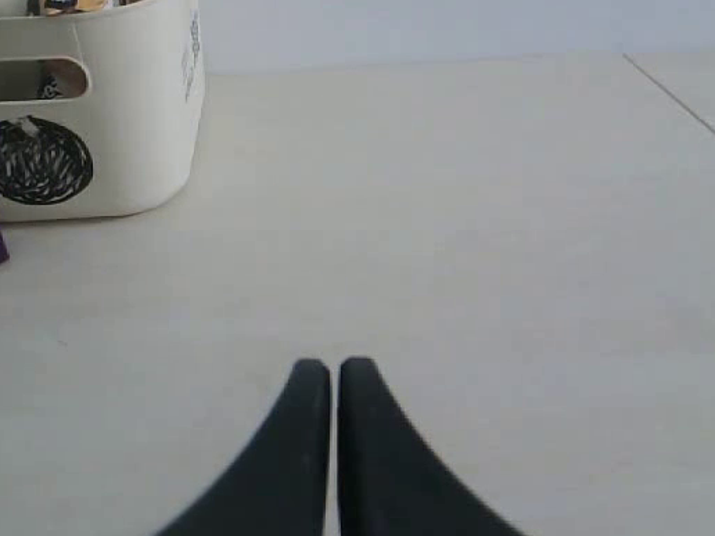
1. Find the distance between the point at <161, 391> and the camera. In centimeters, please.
34.6
